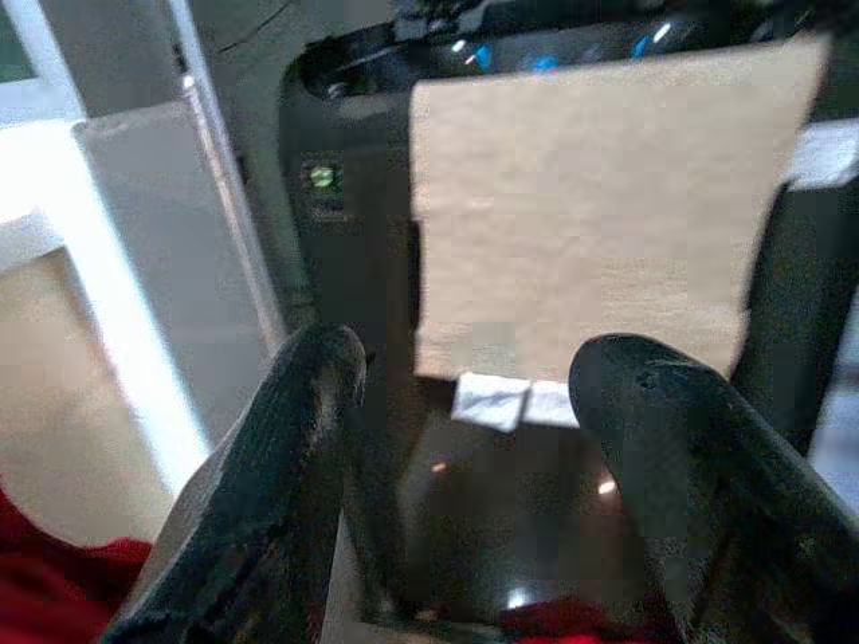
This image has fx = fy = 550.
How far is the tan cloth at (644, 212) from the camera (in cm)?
40.9
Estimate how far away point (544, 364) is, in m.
0.474
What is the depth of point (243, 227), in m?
0.537
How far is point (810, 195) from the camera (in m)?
0.372
